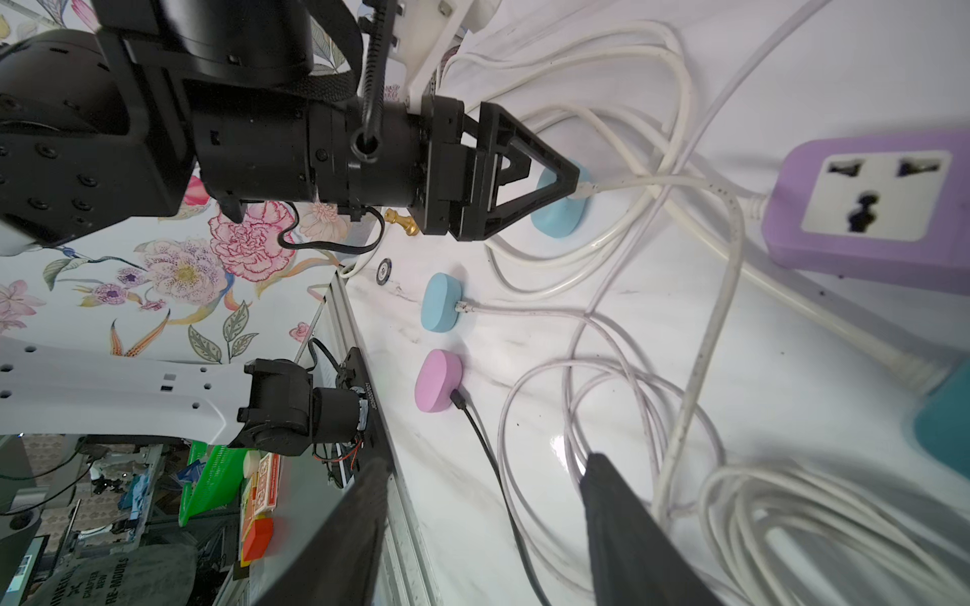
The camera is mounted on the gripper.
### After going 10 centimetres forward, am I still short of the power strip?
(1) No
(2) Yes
1

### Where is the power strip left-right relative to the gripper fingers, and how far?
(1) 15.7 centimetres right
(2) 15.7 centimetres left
1

